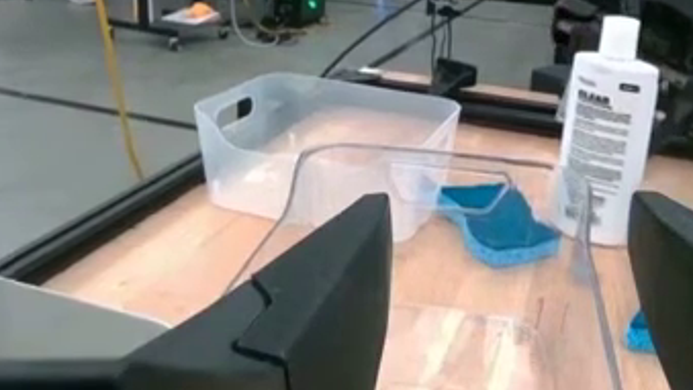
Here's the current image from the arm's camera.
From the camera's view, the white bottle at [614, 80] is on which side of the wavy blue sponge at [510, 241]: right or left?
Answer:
Right
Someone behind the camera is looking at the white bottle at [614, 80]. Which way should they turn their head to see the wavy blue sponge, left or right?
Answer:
Left
